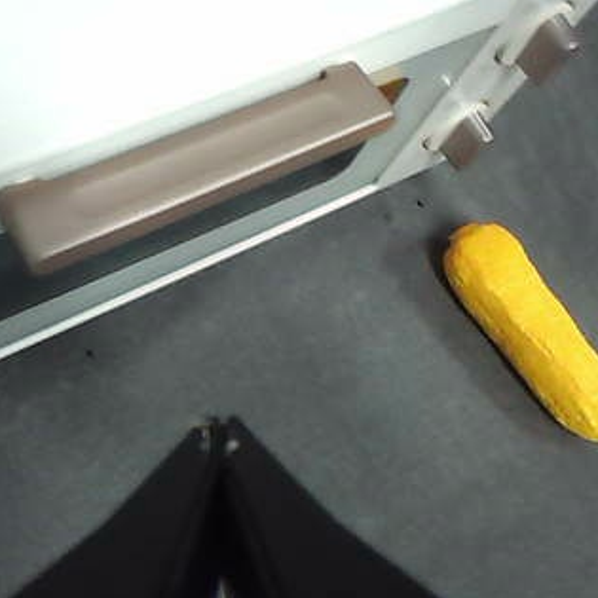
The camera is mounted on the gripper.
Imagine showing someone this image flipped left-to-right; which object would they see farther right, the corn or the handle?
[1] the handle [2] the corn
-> 1
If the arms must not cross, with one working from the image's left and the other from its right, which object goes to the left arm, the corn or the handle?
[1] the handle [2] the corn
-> 1
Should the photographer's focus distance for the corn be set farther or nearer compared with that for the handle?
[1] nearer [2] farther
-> 2
